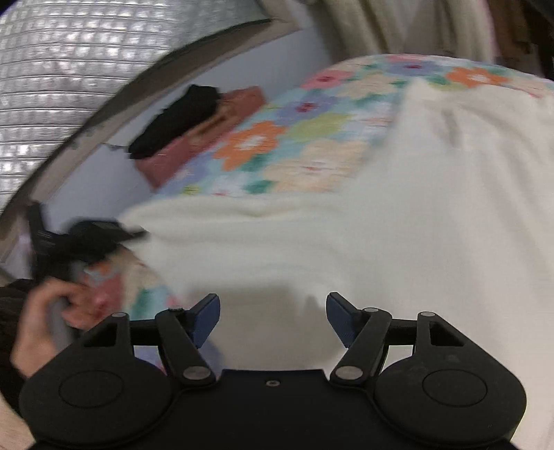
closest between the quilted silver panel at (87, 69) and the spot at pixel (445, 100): The spot at pixel (445, 100).
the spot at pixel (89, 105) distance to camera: 60.6 cm.
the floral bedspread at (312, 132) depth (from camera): 44.7 cm.
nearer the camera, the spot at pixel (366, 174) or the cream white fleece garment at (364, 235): The cream white fleece garment at (364, 235).
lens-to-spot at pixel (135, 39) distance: 56.7 cm.
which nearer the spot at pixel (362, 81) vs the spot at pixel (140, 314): The spot at pixel (140, 314).
